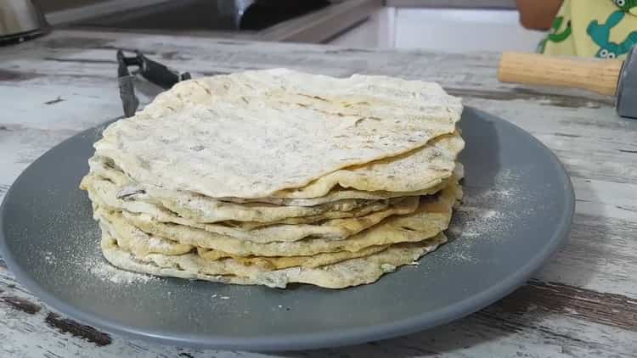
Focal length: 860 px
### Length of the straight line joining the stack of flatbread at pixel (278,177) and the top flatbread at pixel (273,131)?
That's roughly 5.4 centimetres.

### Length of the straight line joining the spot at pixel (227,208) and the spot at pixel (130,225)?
That's roughly 5.2 centimetres.

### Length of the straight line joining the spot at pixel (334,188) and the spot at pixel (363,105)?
That's roughly 9.1 centimetres.

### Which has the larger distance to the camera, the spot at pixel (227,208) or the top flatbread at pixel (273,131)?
The top flatbread at pixel (273,131) is more distant.

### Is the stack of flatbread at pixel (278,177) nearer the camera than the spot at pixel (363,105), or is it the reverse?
The nearer one is the stack of flatbread at pixel (278,177).

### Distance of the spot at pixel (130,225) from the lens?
39.2 centimetres, roughly.

